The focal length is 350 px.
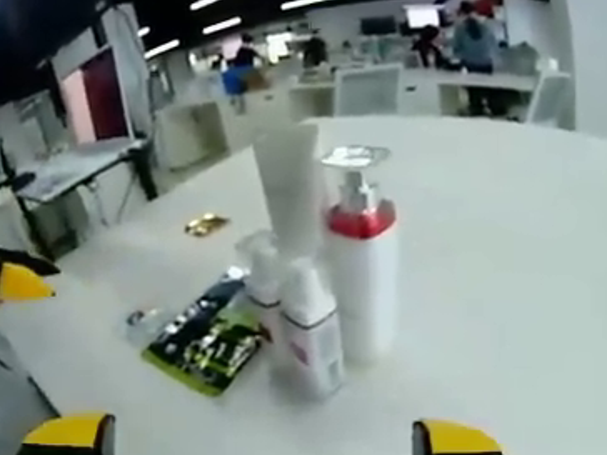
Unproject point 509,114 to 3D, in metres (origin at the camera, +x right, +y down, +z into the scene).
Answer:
(1.949, -1.073, 2.748)

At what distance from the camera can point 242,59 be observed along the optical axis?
13.514 ft

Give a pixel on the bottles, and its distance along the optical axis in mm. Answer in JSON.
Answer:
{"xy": [339, 285], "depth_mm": 235}

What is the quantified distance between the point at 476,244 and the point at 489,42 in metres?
4.325

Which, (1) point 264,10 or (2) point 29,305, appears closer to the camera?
(2) point 29,305

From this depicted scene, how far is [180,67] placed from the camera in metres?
4.761

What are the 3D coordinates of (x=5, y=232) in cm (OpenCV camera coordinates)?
(-143.8, -0.8, 125.6)

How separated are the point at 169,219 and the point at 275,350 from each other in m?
0.448

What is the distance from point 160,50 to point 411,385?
5.678m

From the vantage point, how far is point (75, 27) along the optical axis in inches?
20.58

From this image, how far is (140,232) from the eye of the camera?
583mm

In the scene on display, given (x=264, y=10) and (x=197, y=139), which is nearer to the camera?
(x=197, y=139)

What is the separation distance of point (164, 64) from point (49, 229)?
4183mm

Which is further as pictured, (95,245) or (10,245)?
(10,245)

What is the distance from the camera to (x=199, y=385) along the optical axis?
26.2 centimetres

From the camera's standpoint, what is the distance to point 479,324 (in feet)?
0.928

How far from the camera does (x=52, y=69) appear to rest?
3.384 m

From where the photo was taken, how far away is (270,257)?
21.5 cm
